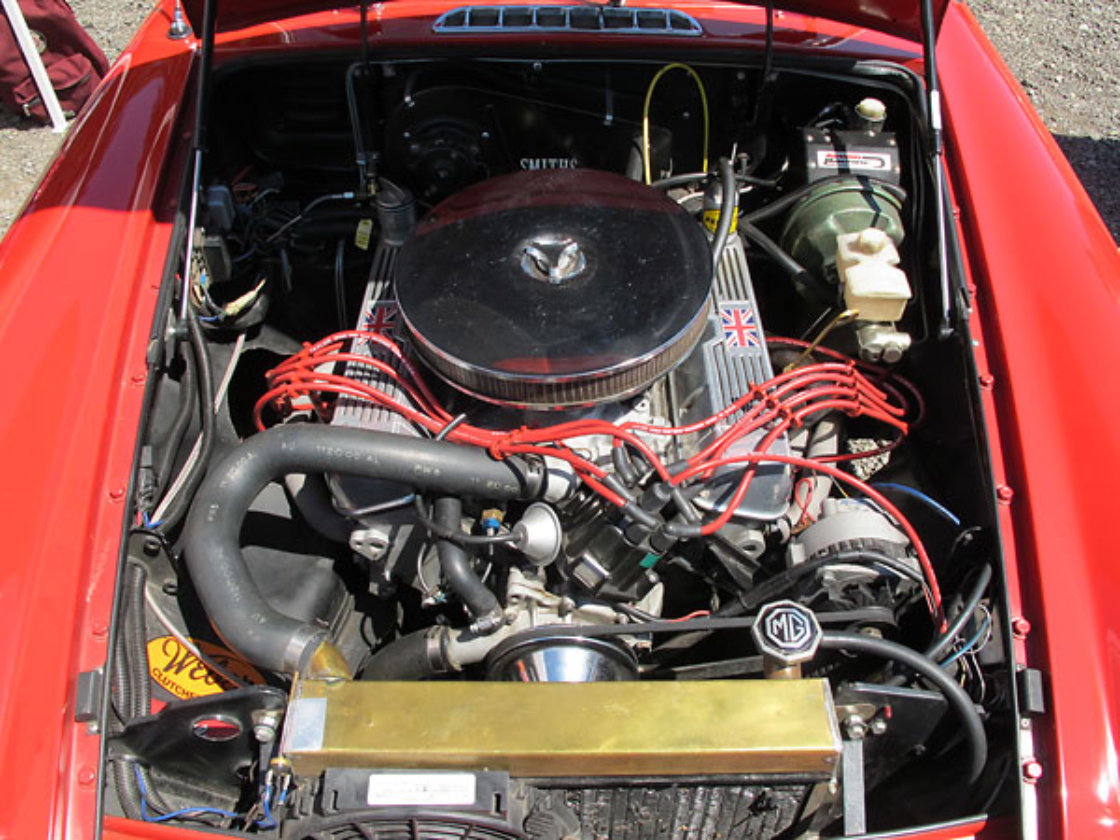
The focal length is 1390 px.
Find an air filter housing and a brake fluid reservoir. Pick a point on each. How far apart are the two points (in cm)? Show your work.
Air filter housing: pixel (553, 286), depth ≈ 154.6 cm
Brake fluid reservoir: pixel (872, 275), depth ≈ 161.4 cm
Offset across the image ≈ 37.1 cm
Depth offset = 161.4 − 154.6 = 6.8 cm
Distance = √(offset across the image² + depth offset²) = √(37.1² + 6.8²) = 37.7 cm
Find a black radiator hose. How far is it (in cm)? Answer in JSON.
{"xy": [314, 456], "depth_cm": 146.0}
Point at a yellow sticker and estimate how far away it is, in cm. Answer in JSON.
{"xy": [195, 669], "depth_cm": 155.7}
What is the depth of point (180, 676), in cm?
154.8
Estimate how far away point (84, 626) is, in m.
1.366
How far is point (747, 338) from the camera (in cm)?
163.5
